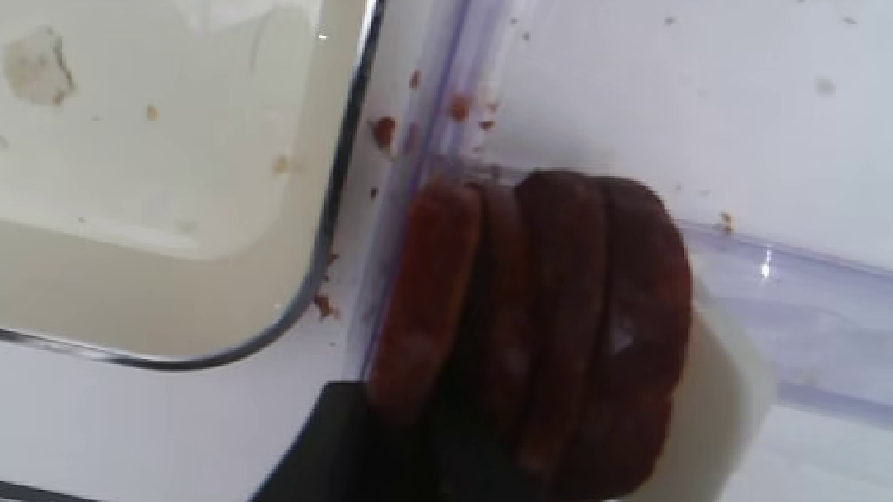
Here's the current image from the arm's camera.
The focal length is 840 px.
patties position in the image - 428,299
tray position in the image - 104,299
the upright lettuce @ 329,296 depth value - not in view
